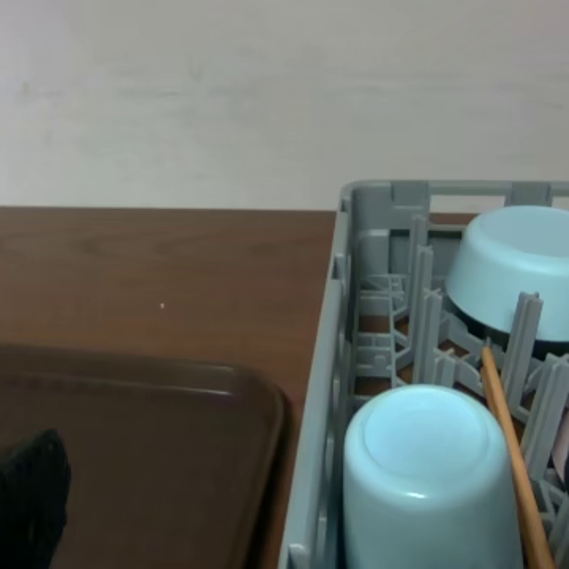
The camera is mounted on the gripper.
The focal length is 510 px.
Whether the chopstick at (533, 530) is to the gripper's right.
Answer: yes
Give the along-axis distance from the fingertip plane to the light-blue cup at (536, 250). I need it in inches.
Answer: 8.7 in
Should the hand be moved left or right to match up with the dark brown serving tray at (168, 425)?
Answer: left
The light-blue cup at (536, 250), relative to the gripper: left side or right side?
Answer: right
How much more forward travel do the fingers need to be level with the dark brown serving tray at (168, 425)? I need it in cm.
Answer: 18.4 cm
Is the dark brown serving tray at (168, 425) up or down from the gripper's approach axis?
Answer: down
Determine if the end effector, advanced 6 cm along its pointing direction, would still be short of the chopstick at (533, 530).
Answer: yes
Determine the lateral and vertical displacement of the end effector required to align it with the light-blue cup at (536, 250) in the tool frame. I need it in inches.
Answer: right: 5.5 in / down: 1.6 in
